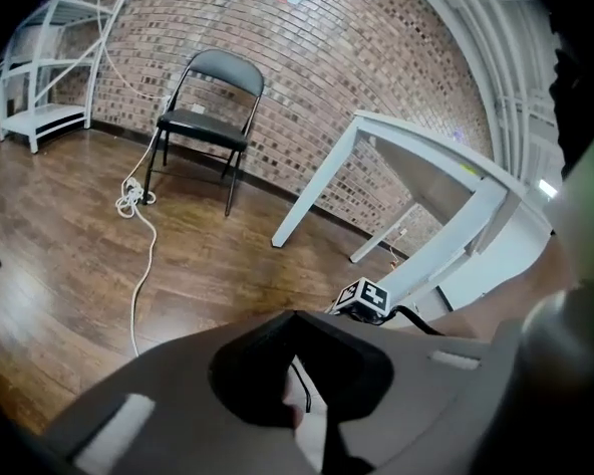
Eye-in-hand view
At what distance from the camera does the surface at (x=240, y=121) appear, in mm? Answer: 890mm
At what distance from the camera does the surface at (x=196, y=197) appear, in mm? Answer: 770mm
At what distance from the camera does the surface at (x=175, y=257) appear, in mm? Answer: 492mm
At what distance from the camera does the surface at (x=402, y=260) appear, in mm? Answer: 2371mm
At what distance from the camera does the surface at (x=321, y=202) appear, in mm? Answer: 1468mm
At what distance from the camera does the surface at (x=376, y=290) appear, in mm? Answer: 260mm
